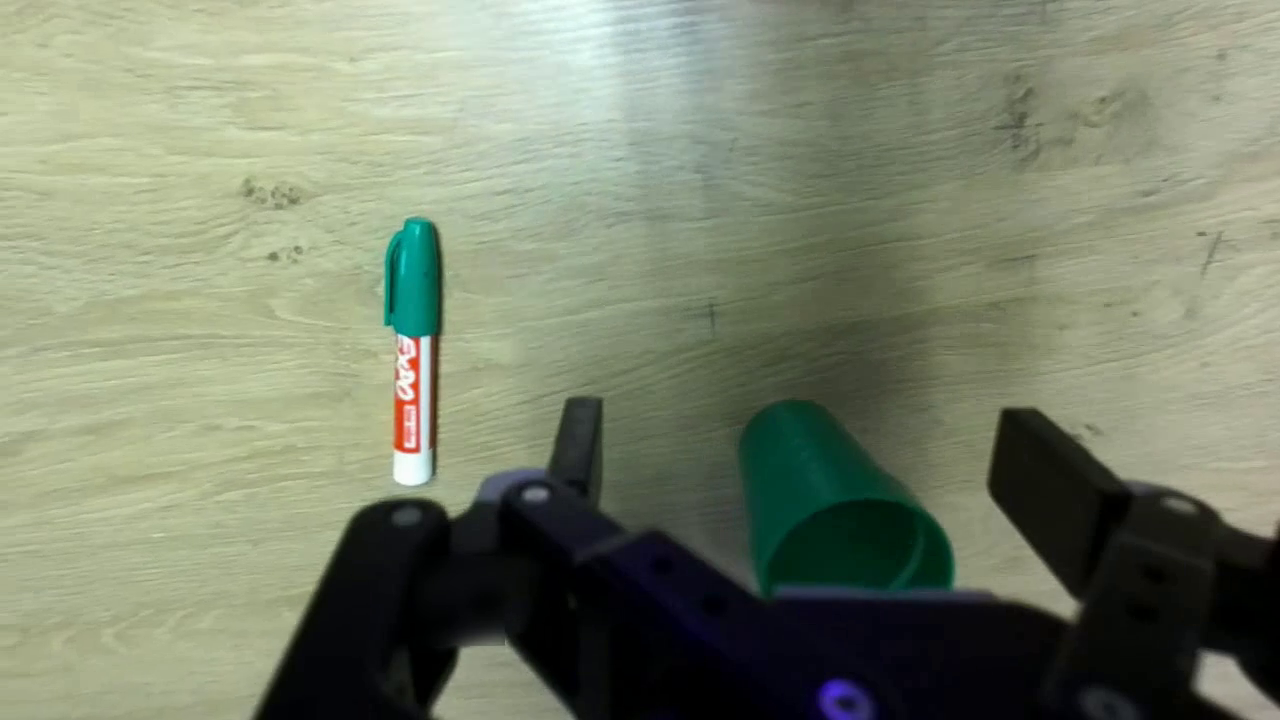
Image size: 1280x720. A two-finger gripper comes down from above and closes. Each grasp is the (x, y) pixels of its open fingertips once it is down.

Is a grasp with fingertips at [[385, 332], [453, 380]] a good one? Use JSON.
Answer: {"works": false, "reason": "slips"}

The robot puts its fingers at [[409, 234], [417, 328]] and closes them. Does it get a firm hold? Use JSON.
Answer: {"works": false, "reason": "too_narrow"}

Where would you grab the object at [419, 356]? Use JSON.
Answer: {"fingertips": [[378, 354], [460, 359]]}

